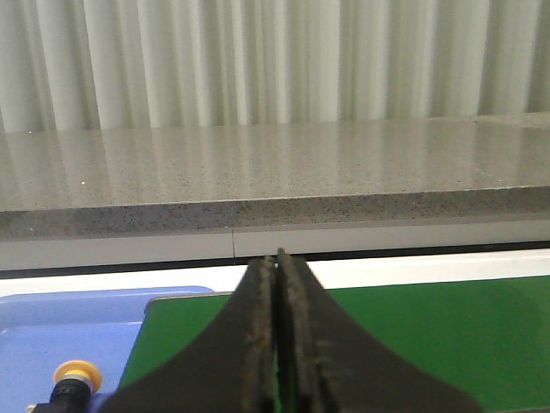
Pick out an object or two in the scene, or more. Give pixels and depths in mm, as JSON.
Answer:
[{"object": "button", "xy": [75, 381], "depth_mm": 355}, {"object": "blue tray", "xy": [55, 339], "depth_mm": 458}, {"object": "green conveyor belt", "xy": [430, 348], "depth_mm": 321}]

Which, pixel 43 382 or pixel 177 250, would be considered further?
pixel 177 250

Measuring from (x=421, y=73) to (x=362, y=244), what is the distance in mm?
617

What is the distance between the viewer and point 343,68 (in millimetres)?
1037

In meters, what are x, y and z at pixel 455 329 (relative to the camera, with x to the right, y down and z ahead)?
(0.140, 0.095, 0.340)

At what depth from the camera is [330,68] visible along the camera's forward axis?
1027 mm

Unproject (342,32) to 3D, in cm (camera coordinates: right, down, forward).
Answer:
(16.0, -41.2, 100.5)

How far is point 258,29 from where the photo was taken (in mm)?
1040

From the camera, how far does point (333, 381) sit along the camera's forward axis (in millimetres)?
64

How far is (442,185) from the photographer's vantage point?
59.1 cm

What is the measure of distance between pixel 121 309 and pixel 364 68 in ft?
2.678

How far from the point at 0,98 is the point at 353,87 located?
87.1cm

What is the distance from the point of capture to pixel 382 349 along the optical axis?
7.4cm

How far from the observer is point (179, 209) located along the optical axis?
0.567 meters

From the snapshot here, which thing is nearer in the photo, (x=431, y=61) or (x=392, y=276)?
(x=392, y=276)

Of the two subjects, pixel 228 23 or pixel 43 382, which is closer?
pixel 43 382

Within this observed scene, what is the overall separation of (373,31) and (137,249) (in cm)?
75.2

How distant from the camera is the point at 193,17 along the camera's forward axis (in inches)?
39.71
